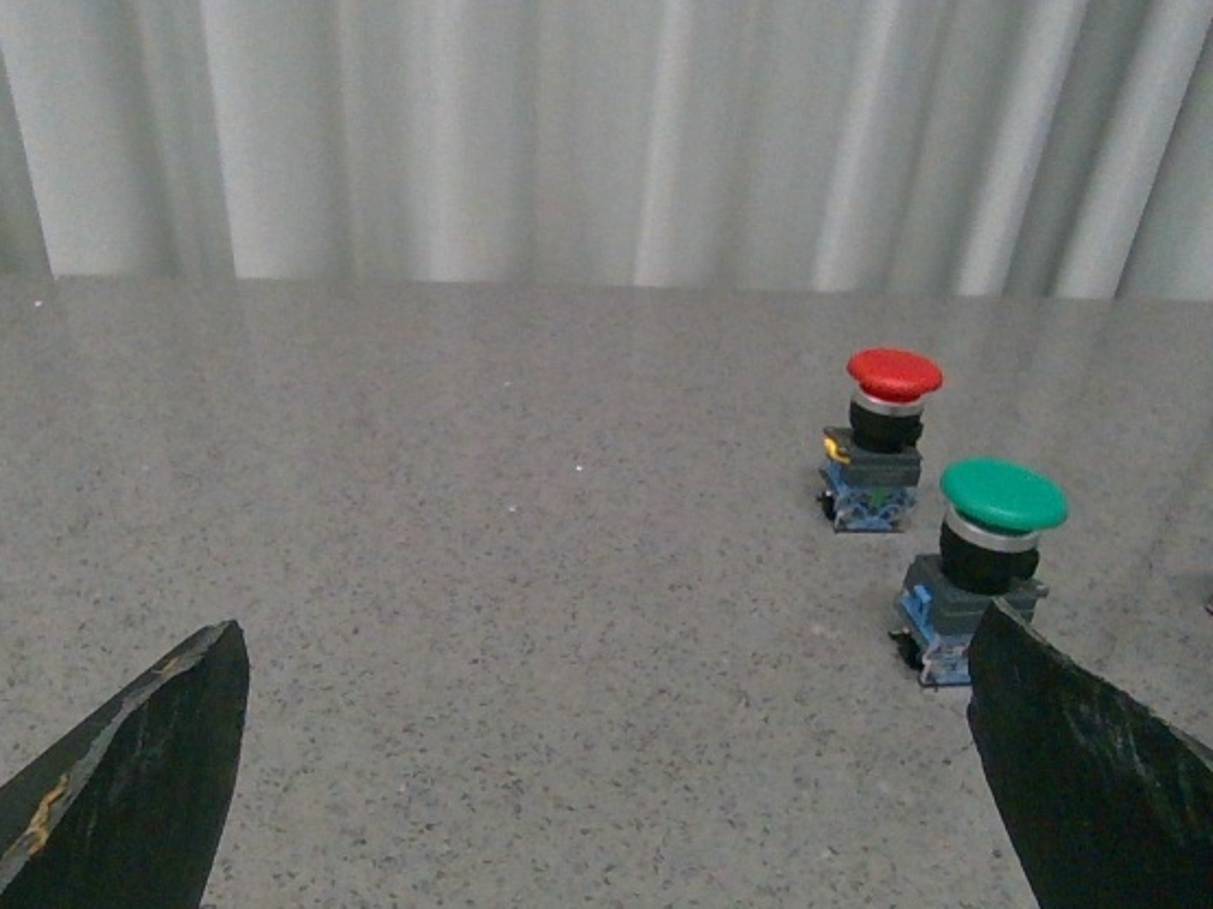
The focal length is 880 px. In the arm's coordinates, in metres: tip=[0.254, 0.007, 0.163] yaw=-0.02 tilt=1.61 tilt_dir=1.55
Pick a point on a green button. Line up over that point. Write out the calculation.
Green button: at (997, 494)
Going straight down, the gripper lands: below the image
Error right in the image ≈ 0.149 m
Error up in the image ≈ 0.162 m
Image right, in the arm's axes = (cos(yaw), sin(yaw)) = (cos(-0.02), sin(-0.02)) = (1.000, -0.020)
Image up, in the arm's axes = (-sin(yaw), cos(yaw)) = (0.020, 1.000)
Move = error right * image right + error up * image up = 0.149 * (1.000, -0.020) + 0.162 * (0.020, 1.000) = (0.152, 0.159) m
New position = tip + move = (0.254, 0.007) + (0.152, 0.159) = (0.406, 0.166) m
Distance to move = sqrt(0.152^2 + 0.159^2) = 0.220 m
Already lined up (within 0.02 m)? 0.220 >= 0.02, so no
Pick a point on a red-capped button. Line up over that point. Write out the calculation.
Red-capped button: at (890, 374)
Going straight down, the gripper lands: below the image
Error right in the image ≈ 0.148 m
Error up in the image ≈ 0.252 m
Image right, in the arm's axes = (cos(yaw), sin(yaw)) = (cos(-0.02), sin(-0.02)) = (1.000, -0.020)
Image up, in the arm's axes = (-sin(yaw), cos(yaw)) = (0.020, 1.000)
Move = error right * image right + error up * image up = 0.148 * (1.000, -0.020) + 0.252 * (0.020, 1.000) = (0.153, 0.249) m
New position = tip + move = (0.254, 0.007) + (0.153, 0.249) = (0.407, 0.256) m
Distance to move = sqrt(0.153^2 + 0.249^2) = 0.292 m
Already lined up (within 0.02 m)? 0.292 >= 0.02, so no
